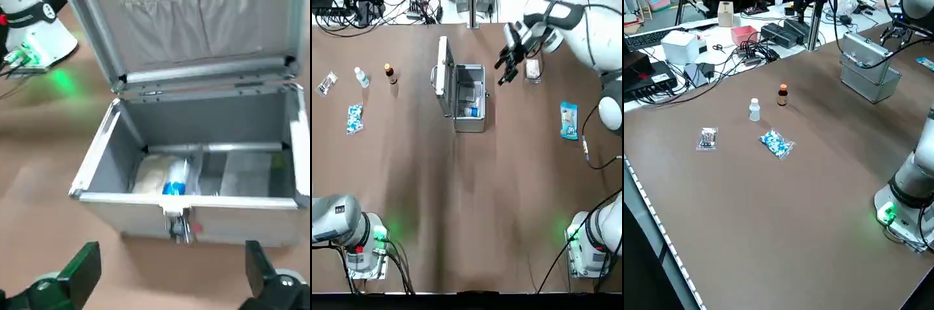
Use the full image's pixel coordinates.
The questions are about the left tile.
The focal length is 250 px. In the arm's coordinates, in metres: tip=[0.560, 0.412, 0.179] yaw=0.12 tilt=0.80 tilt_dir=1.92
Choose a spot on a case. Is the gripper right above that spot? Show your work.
Case: pixel (195, 223)
Going straight down, the gripper lands at: (216, 291)
Error right in the picture ≈ -0.008 m
Error up in the picture ≈ 0.055 m
Picture right, in the arm's axes = (cos(yaw), sin(yaw)) = (cos(0.12), sin(0.12)) = (0.993, 0.120)
Picture up, in the arm's axes = (-sin(yaw), cos(yaw)) = (-0.120, 0.993)
Move = error right × picture right + error up × picture up = -0.008 × (0.993, 0.120) + 0.055 × (-0.120, 0.993) = (-0.015, 0.054) m
Goal = tip + move = (0.560, 0.412) + (-0.015, 0.054) = (0.545, 0.466) m
Distance to move = √((-0.015)² + 0.054²) = 0.056 m
Lined up (within 0.02 m)? 0.056 ≥ 0.02, so no
